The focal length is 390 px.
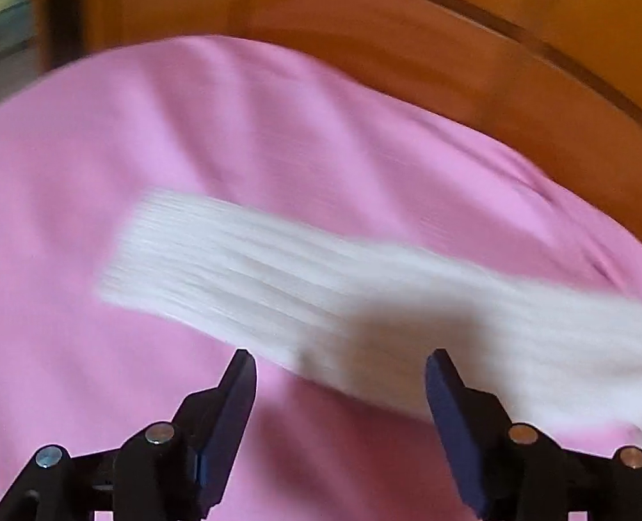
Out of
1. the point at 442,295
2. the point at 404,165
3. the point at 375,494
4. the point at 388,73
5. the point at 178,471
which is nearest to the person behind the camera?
the point at 178,471

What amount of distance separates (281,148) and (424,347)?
0.173 meters

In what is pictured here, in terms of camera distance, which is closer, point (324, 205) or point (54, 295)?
point (54, 295)

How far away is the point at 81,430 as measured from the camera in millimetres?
149

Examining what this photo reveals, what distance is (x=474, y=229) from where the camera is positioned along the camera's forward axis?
27.4cm

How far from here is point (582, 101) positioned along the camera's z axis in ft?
1.068

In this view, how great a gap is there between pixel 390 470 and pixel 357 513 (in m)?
0.027

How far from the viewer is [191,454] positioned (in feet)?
0.237

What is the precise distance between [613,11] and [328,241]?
37.0 cm

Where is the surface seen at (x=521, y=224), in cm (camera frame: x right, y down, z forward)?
(16.6, -3.0, 29.7)

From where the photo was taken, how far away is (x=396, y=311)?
0.217 metres

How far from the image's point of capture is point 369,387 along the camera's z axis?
190 mm

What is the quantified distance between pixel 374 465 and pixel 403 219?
15.9 cm

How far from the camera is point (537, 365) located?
209 millimetres

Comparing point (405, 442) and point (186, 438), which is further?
point (405, 442)

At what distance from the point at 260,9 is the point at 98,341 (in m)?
0.481

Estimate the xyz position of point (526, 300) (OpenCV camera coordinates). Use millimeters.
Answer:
(137, 27, 236)

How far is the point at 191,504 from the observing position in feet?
0.213

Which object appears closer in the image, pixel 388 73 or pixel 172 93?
pixel 172 93

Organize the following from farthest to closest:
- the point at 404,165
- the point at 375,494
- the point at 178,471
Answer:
the point at 404,165, the point at 375,494, the point at 178,471

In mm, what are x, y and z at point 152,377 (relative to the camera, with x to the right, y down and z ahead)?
(-83, 57, 174)

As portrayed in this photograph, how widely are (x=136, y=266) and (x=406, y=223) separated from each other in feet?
0.566

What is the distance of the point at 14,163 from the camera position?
214 millimetres
